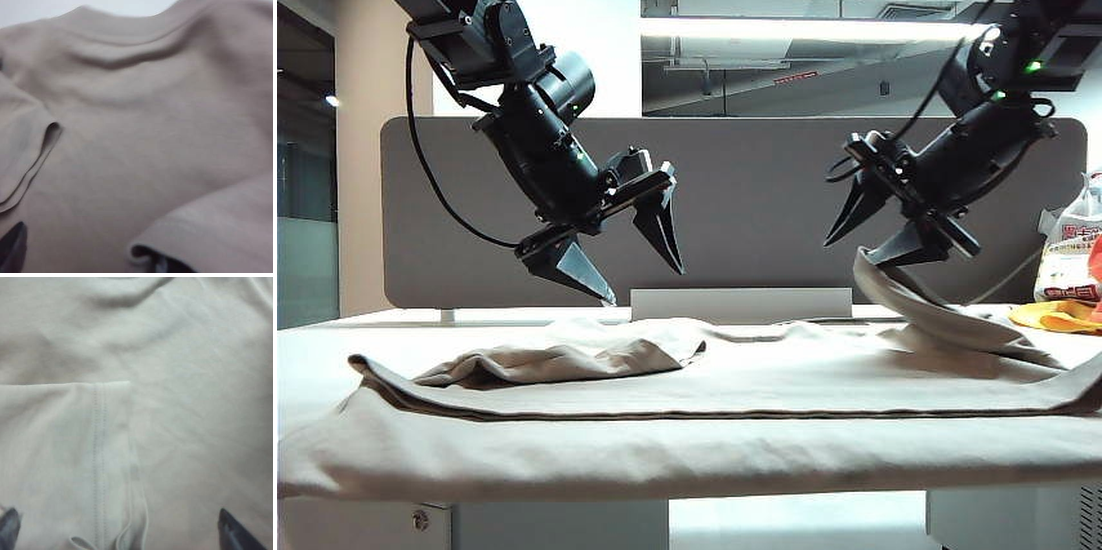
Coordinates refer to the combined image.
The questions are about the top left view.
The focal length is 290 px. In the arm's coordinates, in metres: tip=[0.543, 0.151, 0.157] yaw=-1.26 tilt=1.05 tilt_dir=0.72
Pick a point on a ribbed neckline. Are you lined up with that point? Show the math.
Ribbed neckline: at (132, 28)
Spot straight below the gripper: (208, 233)
Offset right in the image ~ -0.045 m
Offset up in the image ~ 0.163 m
Image right, in the arm's axes = (cos(yaw), sin(yaw)) = (cos(-1.26), sin(-1.26)) = (0.306, -0.952)
Image up, in the arm's axes = (-sin(yaw), cos(yaw)) = (0.952, 0.306)
Move = offset right * image right + offset up * image up = -0.045 * (0.306, -0.952) + 0.163 * (0.952, 0.306) = (0.141, 0.093) m
Goal = tip + move = (0.543, 0.151) + (0.141, 0.093) = (0.684, 0.244) m
Distance to move = sqrt(0.141**2 + 0.093**2) = 0.169 m
Lined up (within 0.02 m)? 0.169 >= 0.02, so no
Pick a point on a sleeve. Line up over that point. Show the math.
Sleeve: at (3, 151)
Spot straight below the gripper: (208, 233)
Offset right in the image ~ -0.197 m
Offset up in the image ~ 0.074 m
Image right, in the arm's axes = (cos(yaw), sin(yaw)) = (cos(-1.26), sin(-1.26)) = (0.306, -0.952)
Image up, in the arm's axes = (-sin(yaw), cos(yaw)) = (0.952, 0.306)
Move = offset right * image right + offset up * image up = -0.197 * (0.306, -0.952) + 0.074 * (0.952, 0.306) = (0.010, 0.210) m
Goal = tip + move = (0.543, 0.151) + (0.010, 0.210) = (0.553, 0.361) m
Distance to move = sqrt(0.010**2 + 0.210**2) = 0.210 m
Already lined up (within 0.02 m)? 0.210 >= 0.02, so no
